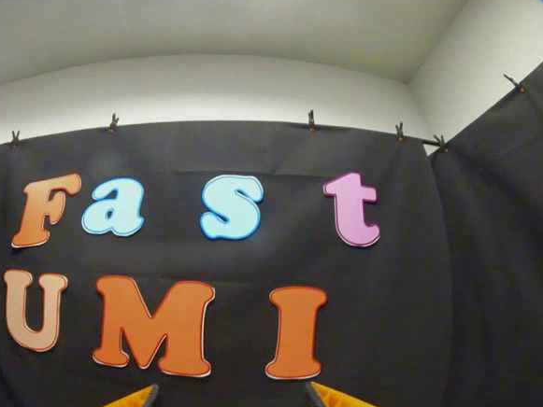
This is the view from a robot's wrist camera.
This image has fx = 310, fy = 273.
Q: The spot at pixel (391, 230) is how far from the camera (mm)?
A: About 904 mm from the camera.
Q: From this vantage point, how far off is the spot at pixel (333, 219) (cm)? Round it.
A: Estimated at 89 cm.
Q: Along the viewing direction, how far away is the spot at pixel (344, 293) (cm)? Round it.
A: Approximately 80 cm.
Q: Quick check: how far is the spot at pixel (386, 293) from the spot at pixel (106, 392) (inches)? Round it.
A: Somewhere around 35 in.
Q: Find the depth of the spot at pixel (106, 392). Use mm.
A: Its depth is about 640 mm.
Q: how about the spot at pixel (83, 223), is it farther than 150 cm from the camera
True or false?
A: false
